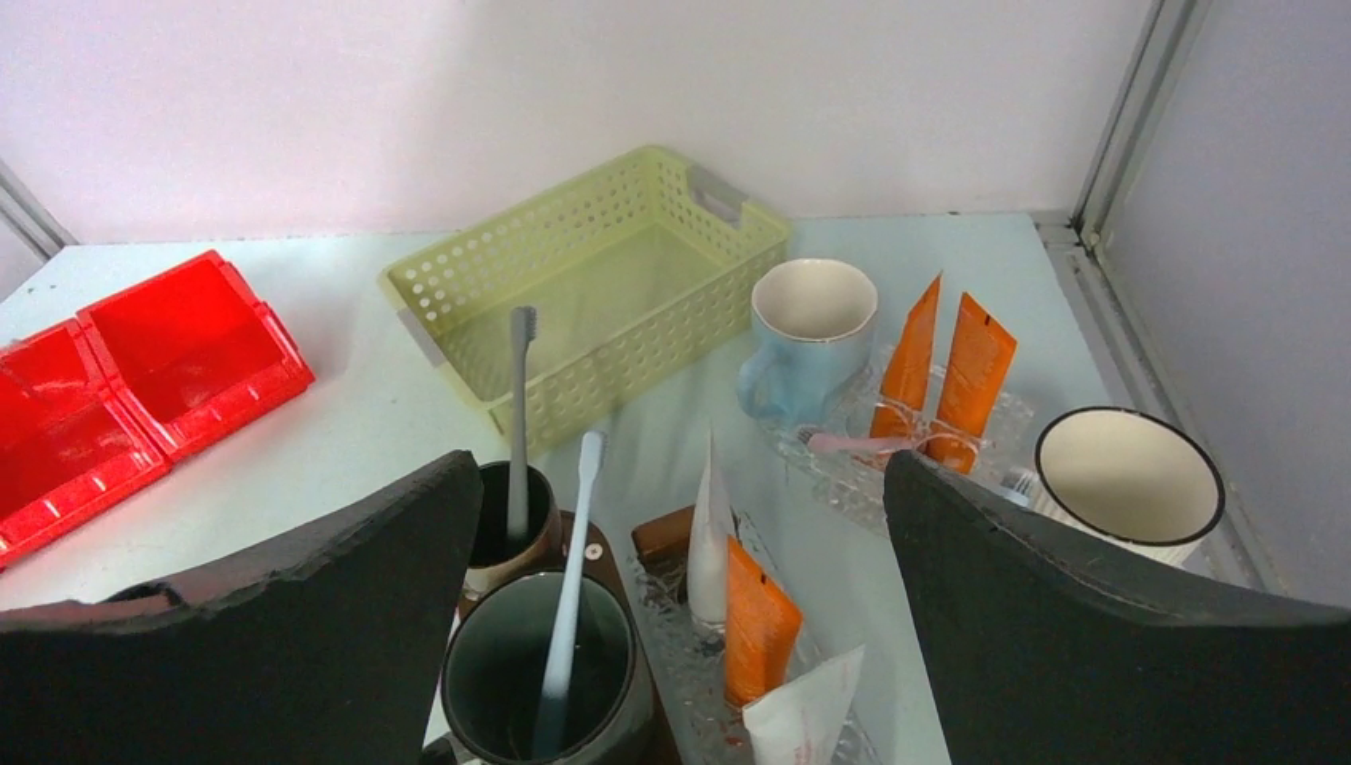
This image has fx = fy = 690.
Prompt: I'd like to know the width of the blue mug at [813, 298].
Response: 0.071 m

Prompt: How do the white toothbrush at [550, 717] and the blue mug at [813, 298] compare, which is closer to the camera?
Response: the white toothbrush

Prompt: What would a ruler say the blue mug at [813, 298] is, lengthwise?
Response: 0.115 m

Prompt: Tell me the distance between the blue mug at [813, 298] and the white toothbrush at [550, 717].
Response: 0.302 m

